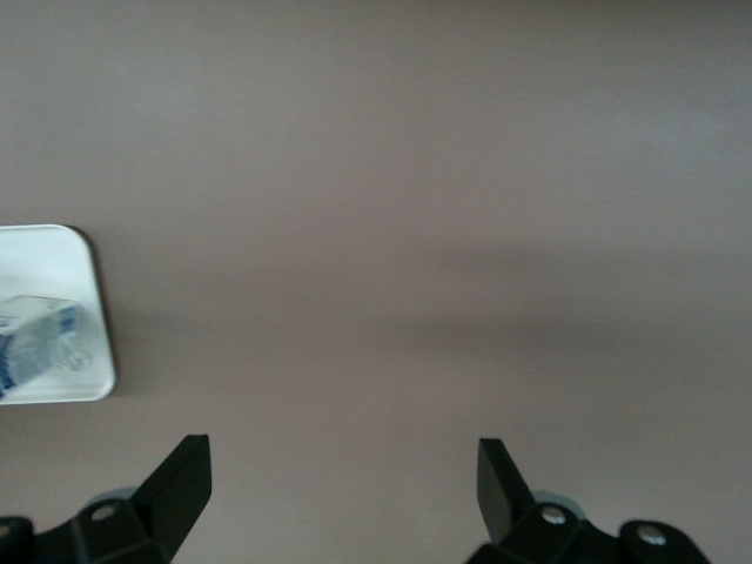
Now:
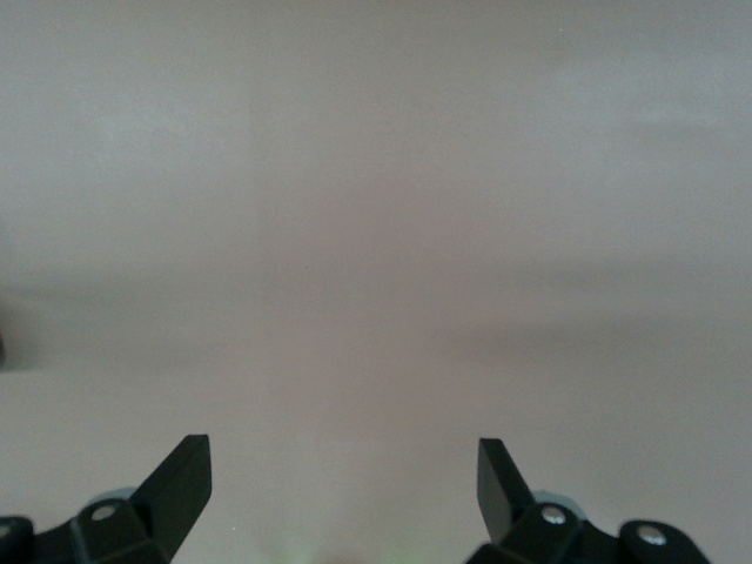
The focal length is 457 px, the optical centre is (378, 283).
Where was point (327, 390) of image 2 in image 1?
[449, 431]
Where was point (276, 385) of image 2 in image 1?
[398, 424]
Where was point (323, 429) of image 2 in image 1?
[440, 469]
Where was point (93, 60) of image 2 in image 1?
[251, 83]
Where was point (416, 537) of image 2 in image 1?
out of view
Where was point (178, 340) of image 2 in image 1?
[302, 373]
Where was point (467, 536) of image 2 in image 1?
out of view
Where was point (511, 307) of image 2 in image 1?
[645, 359]
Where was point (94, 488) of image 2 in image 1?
hidden
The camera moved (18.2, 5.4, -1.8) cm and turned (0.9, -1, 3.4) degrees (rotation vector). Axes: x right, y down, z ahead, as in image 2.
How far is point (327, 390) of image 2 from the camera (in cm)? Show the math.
In image 1: (449, 431)
Lens distortion: small
Without the rotation = (449, 431) rotated by (-0.9, 1, -3.4) degrees = (467, 435)
Shift in x = 467 - 327 = 140 px
Pixels from centre = 467 - 378 = 89 px
Depth = (focal length * move right - pixels from centre * move ahead) / shift = (457 * 18.2 - 89 * (-1.8)) / 140 = (8317.4 - (-160.2)) / 140 = 8477.6 / 140 = 60.6 cm
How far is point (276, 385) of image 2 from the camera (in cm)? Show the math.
In image 1: (398, 424)
Lens distortion: small
Without the rotation = (398, 424) rotated by (-0.9, 1, -3.4) degrees = (415, 430)
Shift in x = 415 - 276 = 139 px
Pixels from centre = 415 - 378 = 37 px
Depth = (focal length * move right - pixels from centre * move ahead) / shift = (457 * 18.2 - 37 * (-1.8)) / 139 = (8317.4 - (-66.6)) / 139 = 8384 / 139 = 60.3 cm
